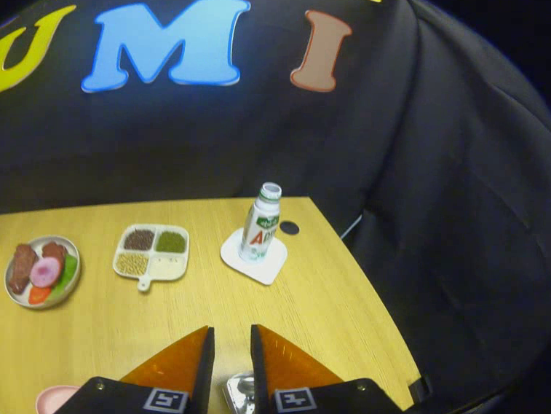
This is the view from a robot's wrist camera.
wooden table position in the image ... (333, 308)
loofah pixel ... Loofah not found
